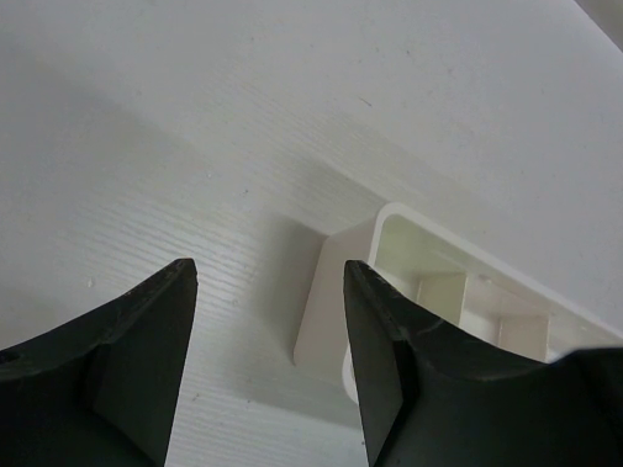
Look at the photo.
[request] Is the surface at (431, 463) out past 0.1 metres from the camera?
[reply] No
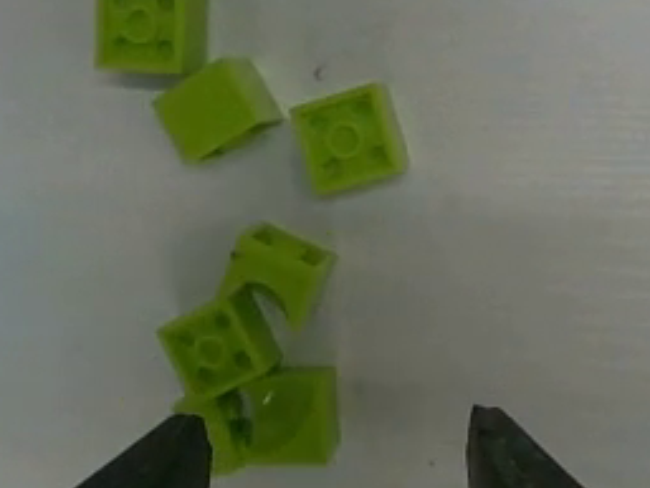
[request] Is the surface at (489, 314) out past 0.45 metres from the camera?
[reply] No
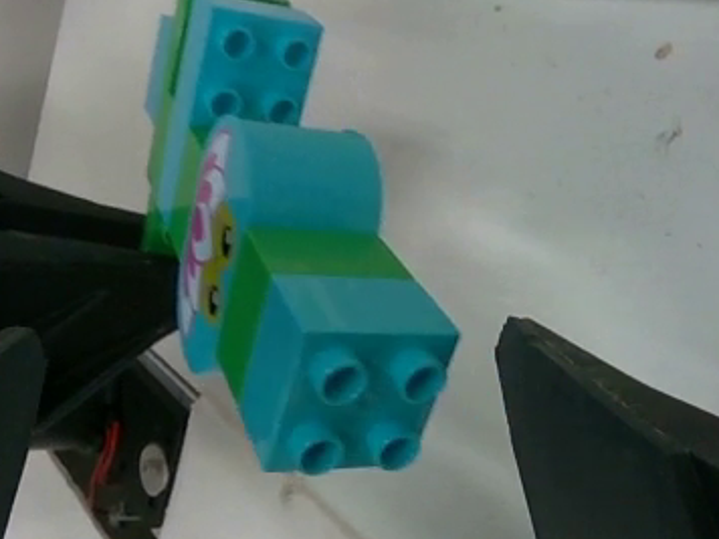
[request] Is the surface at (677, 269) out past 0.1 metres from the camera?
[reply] Yes
